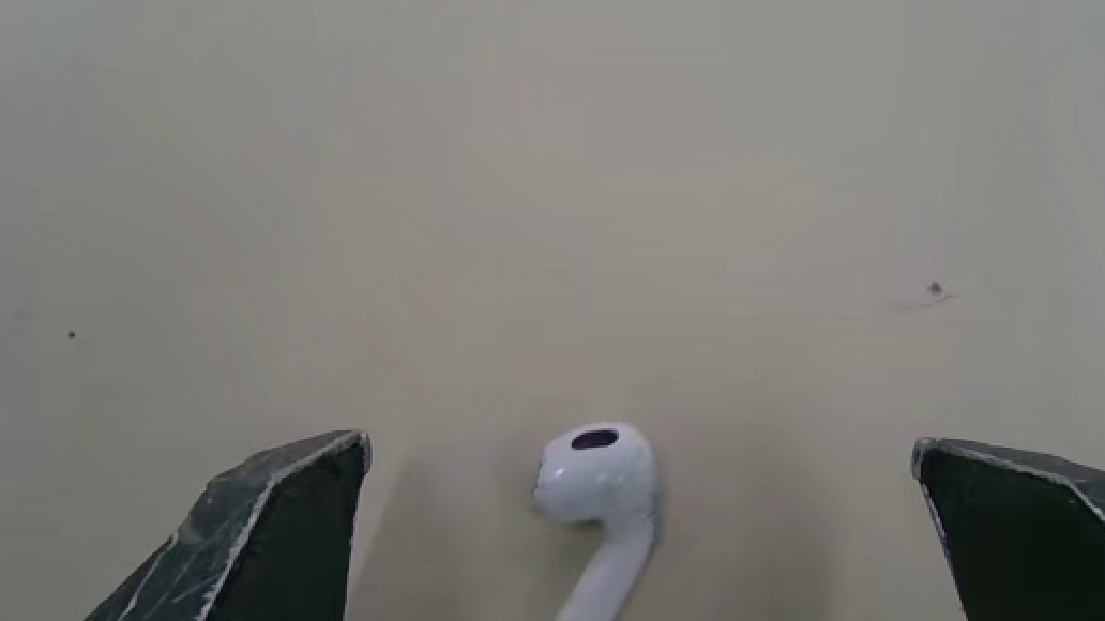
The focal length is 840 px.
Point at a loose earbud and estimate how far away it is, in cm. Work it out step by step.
Pixel: (594, 502)
Opposite edges: (587, 424), (615, 619)
Span in the image = sqrt((615 - 587)**2 + (619 - 424)**2) = 197 px
Physical span ~ 2.7 cm
Distance = focal length * physical span / span in the image = 840 * 2.7 / 197 = 11.5 cm
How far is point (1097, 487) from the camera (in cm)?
7.4
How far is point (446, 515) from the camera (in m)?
0.112
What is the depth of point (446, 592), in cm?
10.6
